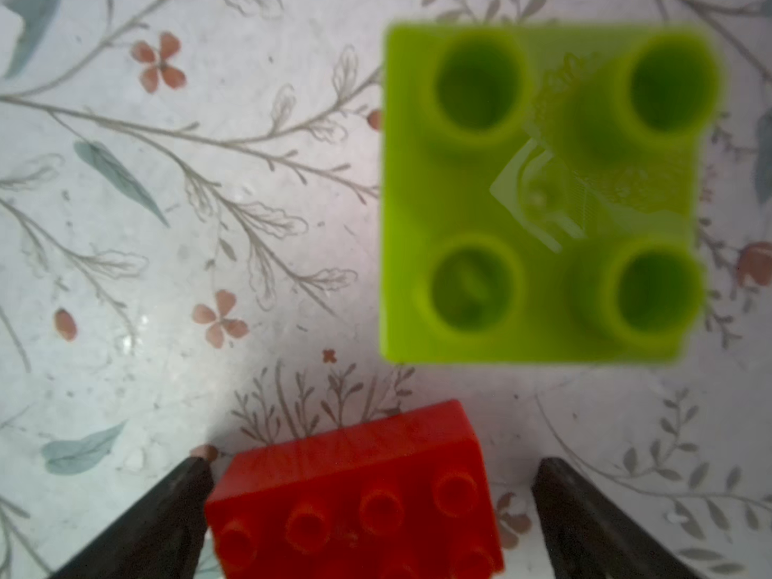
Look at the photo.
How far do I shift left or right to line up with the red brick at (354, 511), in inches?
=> 0.2 in to the left
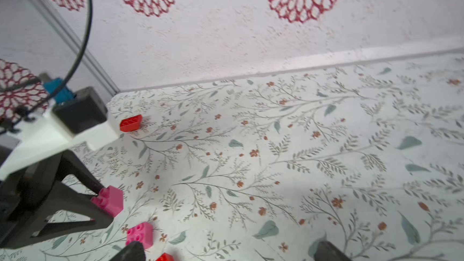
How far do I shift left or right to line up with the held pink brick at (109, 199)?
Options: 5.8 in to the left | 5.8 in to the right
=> 5.8 in to the left
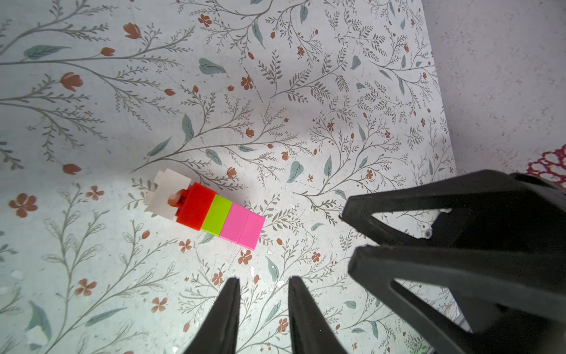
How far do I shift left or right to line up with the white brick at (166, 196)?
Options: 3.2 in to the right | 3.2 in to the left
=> 3.2 in to the left
